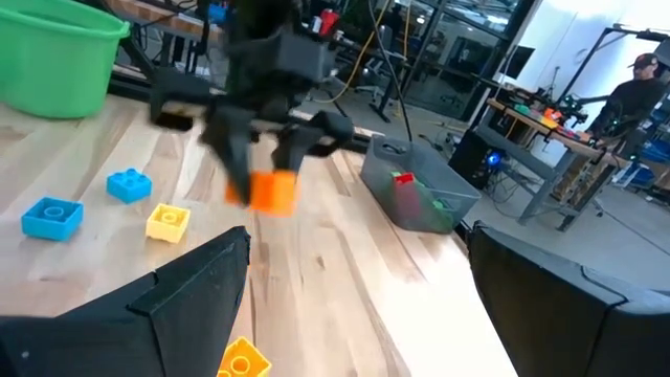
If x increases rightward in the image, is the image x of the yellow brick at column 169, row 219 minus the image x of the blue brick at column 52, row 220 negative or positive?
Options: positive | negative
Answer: positive
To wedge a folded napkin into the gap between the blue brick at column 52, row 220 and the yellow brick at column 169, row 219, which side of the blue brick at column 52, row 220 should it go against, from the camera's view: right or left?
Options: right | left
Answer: right
